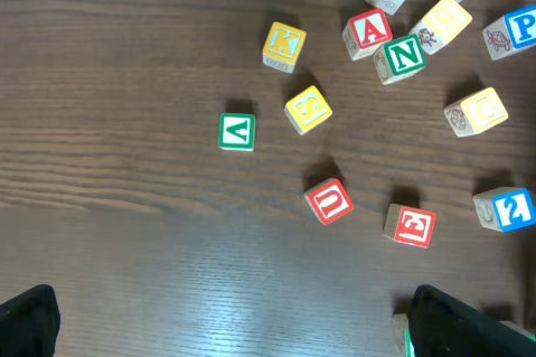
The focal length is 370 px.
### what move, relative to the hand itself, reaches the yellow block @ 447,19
right: 18.1 centimeters / up: 5.9 centimeters / forward: 25.8 centimeters

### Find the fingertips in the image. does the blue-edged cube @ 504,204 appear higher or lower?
higher

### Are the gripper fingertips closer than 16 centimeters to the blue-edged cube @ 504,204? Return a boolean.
false

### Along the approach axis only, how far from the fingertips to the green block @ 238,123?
23.5 centimeters

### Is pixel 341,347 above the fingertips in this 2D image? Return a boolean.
false

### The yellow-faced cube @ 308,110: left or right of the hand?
right

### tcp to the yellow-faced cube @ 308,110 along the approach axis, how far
23.5 centimeters

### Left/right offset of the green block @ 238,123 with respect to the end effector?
right: 0.8 centimeters

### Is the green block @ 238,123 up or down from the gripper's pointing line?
down

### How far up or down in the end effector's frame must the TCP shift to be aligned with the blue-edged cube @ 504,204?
down: 7.8 centimeters

